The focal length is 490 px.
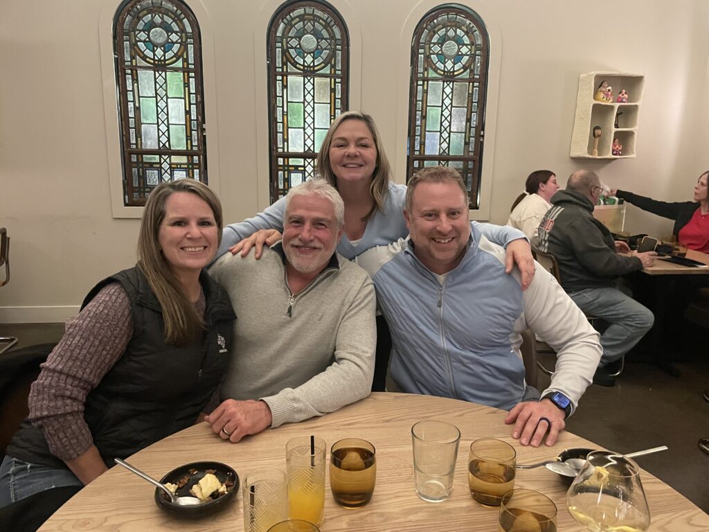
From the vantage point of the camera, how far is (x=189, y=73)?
4.43 m

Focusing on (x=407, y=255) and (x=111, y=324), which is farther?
(x=407, y=255)

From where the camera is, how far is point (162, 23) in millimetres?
4355

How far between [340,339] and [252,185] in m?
3.37

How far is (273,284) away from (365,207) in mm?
775

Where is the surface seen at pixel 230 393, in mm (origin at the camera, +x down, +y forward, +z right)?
(411, 1592, -400)

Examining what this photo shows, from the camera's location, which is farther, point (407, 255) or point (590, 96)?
point (590, 96)

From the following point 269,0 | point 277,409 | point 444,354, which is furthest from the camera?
point 269,0

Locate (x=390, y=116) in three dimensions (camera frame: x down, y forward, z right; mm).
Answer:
(-1401, 4602, 333)

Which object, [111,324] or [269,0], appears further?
[269,0]

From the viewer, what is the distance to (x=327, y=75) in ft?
14.9

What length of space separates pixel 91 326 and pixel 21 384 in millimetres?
423

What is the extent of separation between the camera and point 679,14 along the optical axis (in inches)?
184

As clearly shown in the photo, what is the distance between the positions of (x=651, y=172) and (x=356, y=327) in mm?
4719

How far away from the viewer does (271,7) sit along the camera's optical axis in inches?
169

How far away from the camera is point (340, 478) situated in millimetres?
952

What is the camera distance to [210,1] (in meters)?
4.28

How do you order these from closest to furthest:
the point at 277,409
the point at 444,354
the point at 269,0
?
1. the point at 277,409
2. the point at 444,354
3. the point at 269,0

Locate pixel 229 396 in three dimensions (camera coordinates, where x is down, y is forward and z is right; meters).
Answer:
(0.42, 1.59, -0.40)

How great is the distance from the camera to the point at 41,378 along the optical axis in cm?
128

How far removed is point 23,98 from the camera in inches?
167

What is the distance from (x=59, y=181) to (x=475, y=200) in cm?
388

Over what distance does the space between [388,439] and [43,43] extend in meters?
4.67
